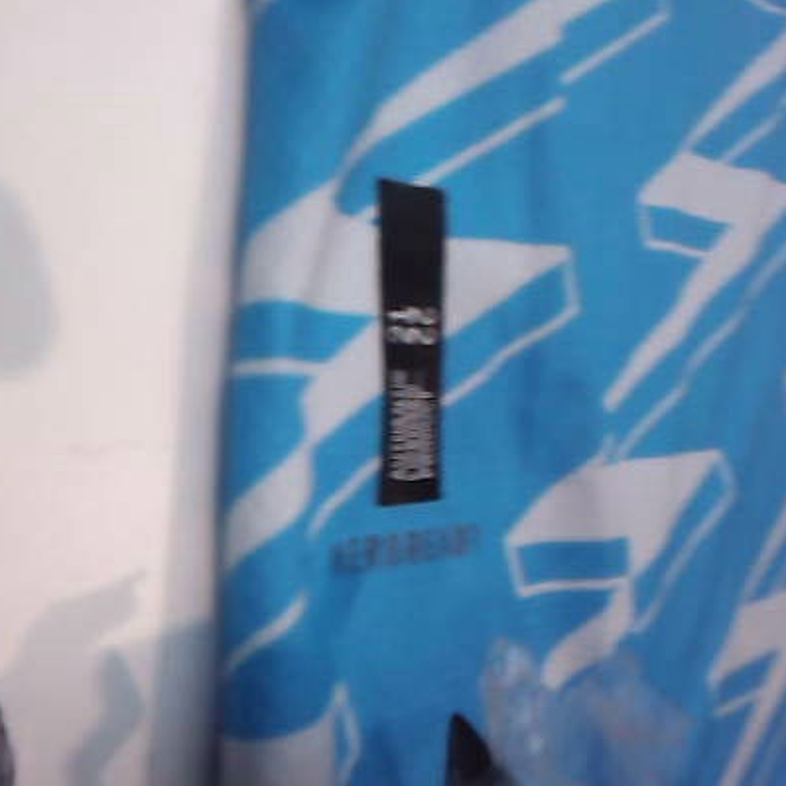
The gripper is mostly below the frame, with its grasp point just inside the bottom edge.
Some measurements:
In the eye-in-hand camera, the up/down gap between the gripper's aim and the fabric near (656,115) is 36 millimetres up.
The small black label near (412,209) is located 94 millimetres from the end effector's fingertips.
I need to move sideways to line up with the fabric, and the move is 87 millimetres right.
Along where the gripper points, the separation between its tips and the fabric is 143 millimetres.
